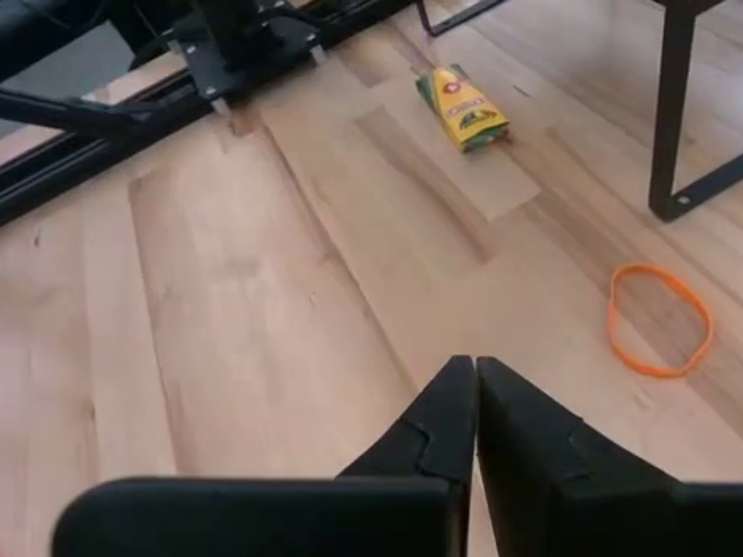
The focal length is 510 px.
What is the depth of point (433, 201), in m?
0.35
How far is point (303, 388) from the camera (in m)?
0.29
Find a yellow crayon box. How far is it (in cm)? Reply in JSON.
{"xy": [476, 125], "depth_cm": 36.4}
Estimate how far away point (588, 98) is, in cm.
37.4
